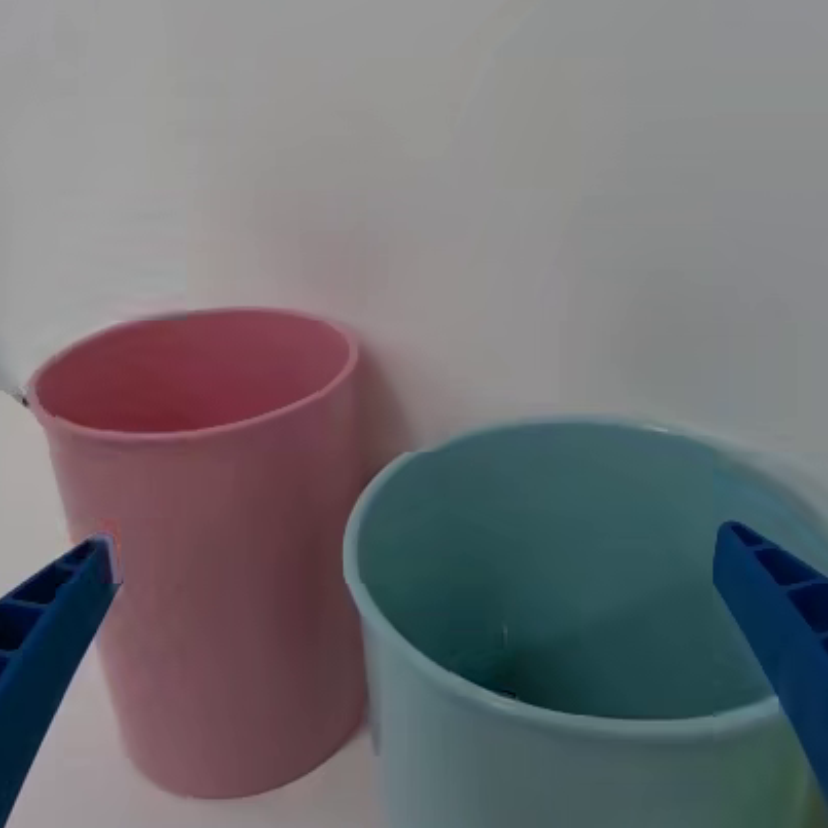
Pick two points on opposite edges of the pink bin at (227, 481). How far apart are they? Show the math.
Actual span ≈ 26.6 cm
Opposite edges: (191, 312), (210, 795)
Span in pixels = √((210 - 191)² + (795 - 312)²) = 483 px
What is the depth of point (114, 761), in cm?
45.0
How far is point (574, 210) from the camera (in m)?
0.34
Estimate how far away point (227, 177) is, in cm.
49.9
